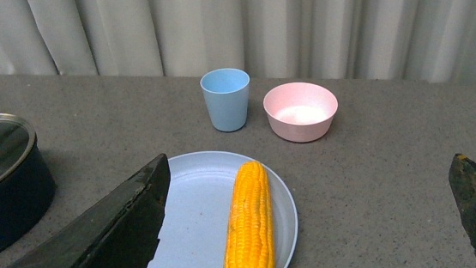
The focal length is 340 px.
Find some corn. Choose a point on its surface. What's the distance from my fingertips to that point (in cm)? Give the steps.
Where the fingertips would meet: at (301, 162), depth ≈ 10.0 cm
Corn: at (250, 244), depth ≈ 32.4 cm
Forward = object depth - fingertip depth = 32.4 - 10.0 = 22.4 cm
Right of the fingertips ≈ -3.1 cm
Down from the fingertips ≈ 12.9 cm
Straight-line distance = √(forward² + right² + down²) = √(22.4² + (-3.1)² + 12.9²) = 26.0 cm
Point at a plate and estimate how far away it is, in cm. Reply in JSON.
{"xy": [189, 255], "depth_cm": 36.6}
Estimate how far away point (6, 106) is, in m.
0.63
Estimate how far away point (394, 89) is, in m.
0.67
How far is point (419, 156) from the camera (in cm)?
50.0
